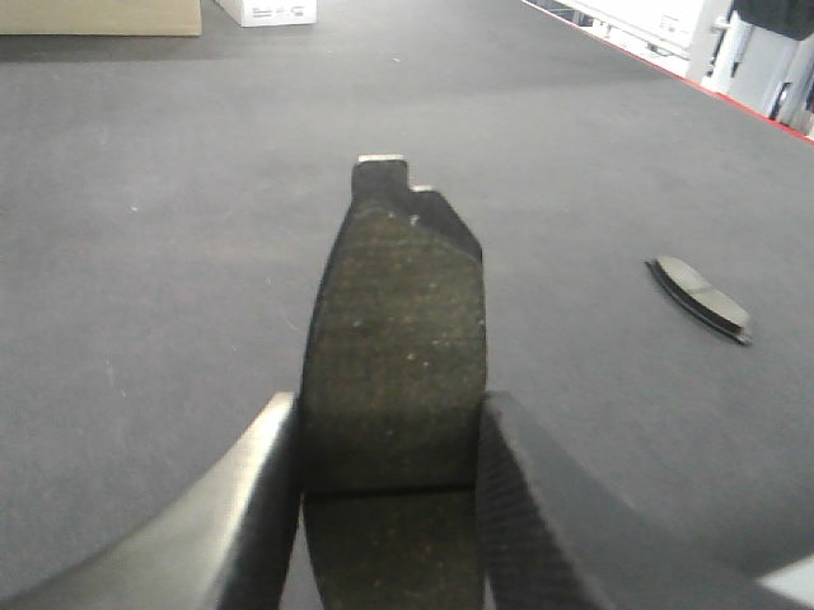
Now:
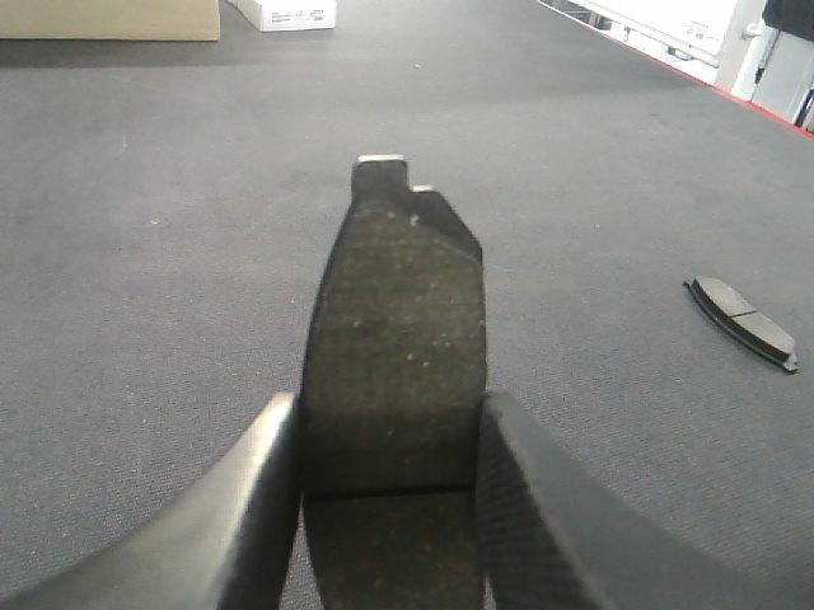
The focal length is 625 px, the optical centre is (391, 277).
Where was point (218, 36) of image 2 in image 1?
[199, 31]
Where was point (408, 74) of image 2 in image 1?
[387, 67]
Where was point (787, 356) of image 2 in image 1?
[741, 329]
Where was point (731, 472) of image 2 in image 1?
[683, 434]
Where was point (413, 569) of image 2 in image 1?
moved
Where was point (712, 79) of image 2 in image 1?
[684, 71]
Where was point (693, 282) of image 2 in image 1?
[654, 262]
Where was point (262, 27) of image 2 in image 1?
[243, 22]
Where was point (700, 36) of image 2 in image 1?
[671, 29]
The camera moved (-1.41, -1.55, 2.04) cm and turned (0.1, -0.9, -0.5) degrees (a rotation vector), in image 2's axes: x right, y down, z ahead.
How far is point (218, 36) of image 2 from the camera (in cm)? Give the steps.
Same point in image 1: (199, 31)
Lens distortion: small
Corrected for the turn = (199, 31) rotated by (-0.1, 0.9, 0.5) degrees = (212, 32)
Disparity in x = 212 - 218 = -6 px, too small to triangulate
Estimated depth ≈ 103.1 cm
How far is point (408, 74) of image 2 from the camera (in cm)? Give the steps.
Same point in image 1: (387, 67)
Lens distortion: small
Corrected for the turn = (387, 67) rotated by (-0.1, 0.9, 0.5) degrees = (399, 68)
Disparity in x = 399 - 408 = -9 px, too small to triangulate
Estimated depth ≈ 98.6 cm
